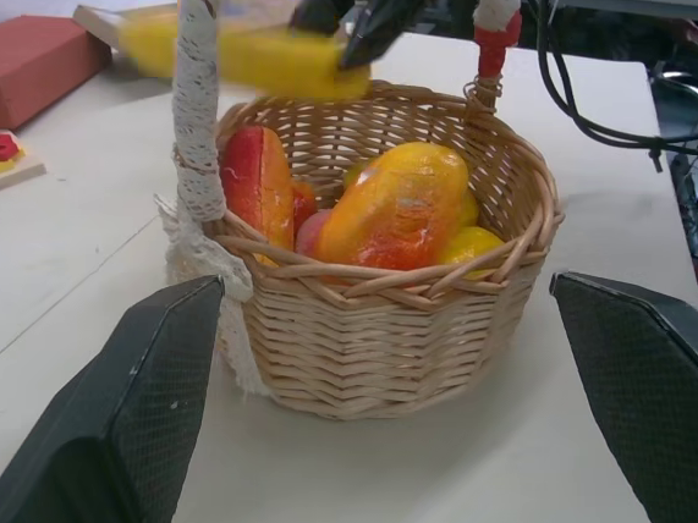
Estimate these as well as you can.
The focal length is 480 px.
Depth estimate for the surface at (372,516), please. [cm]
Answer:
20.5
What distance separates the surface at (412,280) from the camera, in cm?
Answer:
17.5
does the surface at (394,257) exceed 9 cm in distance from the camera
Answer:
Yes.
